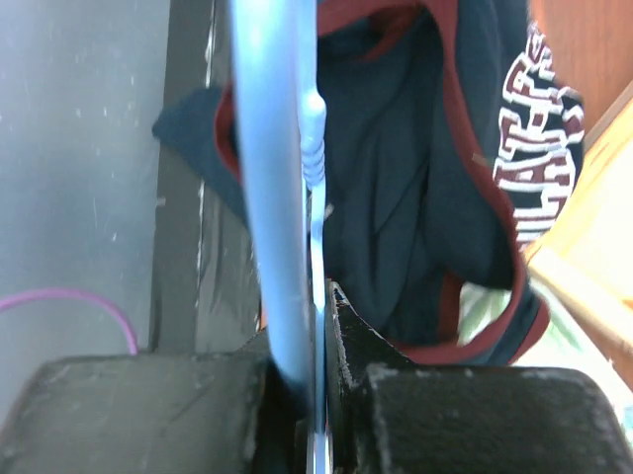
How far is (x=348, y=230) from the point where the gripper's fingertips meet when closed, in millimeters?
141

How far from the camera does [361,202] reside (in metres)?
0.28

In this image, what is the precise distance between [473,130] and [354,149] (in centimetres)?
9.2

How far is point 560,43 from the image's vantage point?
31.3 cm

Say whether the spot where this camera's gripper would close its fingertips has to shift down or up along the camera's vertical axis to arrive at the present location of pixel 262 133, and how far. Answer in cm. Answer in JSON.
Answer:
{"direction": "up", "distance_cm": 3.2}

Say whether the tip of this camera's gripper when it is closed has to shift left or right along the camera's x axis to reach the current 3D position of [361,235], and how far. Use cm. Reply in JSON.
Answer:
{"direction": "right", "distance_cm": 2.8}

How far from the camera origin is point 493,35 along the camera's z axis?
22.6cm

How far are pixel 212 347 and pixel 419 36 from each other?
12.12 inches

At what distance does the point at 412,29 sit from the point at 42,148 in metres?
0.40

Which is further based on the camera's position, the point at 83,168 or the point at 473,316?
the point at 83,168

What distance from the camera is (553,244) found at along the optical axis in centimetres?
30.1

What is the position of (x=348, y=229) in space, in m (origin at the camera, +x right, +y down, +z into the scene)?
(0.018, -0.010, 0.287)

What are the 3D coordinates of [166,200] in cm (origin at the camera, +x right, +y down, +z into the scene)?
(-15.4, -4.1, 37.8)

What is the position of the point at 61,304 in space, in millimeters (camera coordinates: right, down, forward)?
(-271, 64, 398)

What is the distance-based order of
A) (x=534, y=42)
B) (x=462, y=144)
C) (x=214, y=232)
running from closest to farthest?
1. (x=462, y=144)
2. (x=534, y=42)
3. (x=214, y=232)

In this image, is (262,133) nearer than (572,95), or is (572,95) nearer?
(262,133)

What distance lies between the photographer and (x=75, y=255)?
397 millimetres

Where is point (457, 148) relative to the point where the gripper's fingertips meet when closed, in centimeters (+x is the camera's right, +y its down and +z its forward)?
(8.2, -7.5, 8.6)

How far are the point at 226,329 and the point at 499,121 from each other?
281 mm

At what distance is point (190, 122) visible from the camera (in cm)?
34.8

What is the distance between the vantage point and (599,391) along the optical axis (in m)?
0.03

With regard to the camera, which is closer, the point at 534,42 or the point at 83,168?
the point at 534,42

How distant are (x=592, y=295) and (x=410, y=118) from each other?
16.8 centimetres

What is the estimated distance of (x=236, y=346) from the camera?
359mm

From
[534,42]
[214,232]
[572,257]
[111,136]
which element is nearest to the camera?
[534,42]

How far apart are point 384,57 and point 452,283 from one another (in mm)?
171

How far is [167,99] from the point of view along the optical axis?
0.38 m
